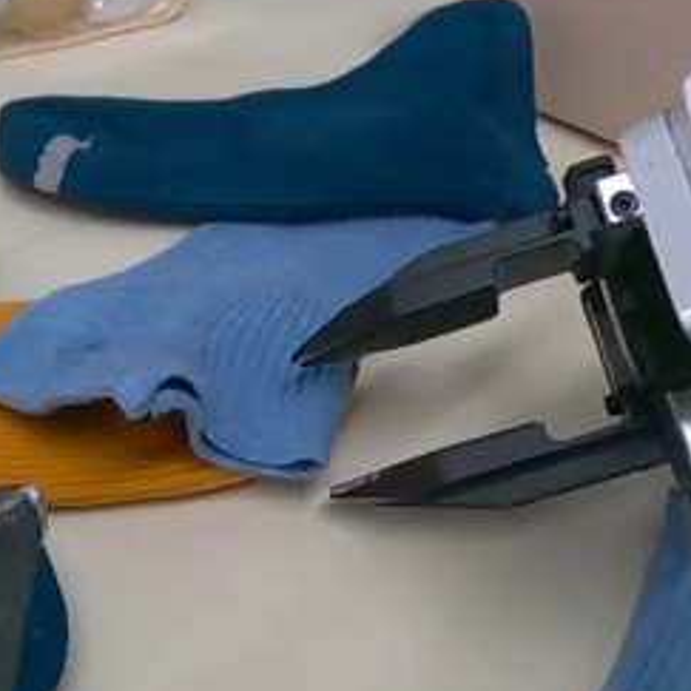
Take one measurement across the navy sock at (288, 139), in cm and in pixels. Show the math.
Actual span ~ 18.2 cm
Edges: (15, 181), (533, 102)
Apparent span = sqrt((533 - 15)**2 + (181 - 102)**2) = 524 px
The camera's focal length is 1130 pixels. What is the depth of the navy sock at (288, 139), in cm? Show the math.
Depth = focal length * actual span / apparent span = 1130 * 18.2 / 524 = 39.2 cm
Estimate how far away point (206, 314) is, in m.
0.308
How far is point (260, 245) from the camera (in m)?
0.347
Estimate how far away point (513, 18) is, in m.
0.397
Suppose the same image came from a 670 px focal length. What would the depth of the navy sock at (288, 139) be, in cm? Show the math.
Depth = focal length * actual span / apparent span = 670 * 18.2 / 524 = 23.3 cm
